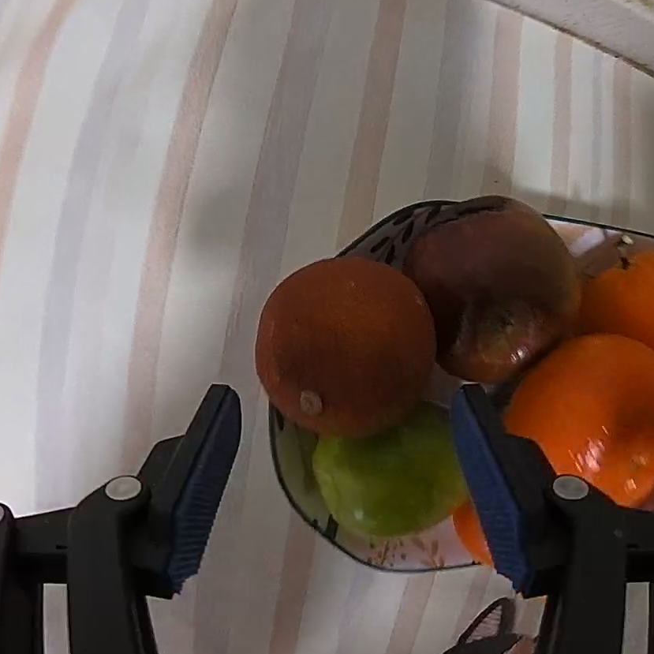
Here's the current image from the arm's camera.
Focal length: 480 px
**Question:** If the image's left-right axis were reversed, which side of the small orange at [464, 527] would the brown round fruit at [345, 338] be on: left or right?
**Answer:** right

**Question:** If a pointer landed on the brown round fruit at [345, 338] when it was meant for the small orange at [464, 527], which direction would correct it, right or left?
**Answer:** right

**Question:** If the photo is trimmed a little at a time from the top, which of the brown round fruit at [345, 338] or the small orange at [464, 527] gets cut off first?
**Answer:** the brown round fruit

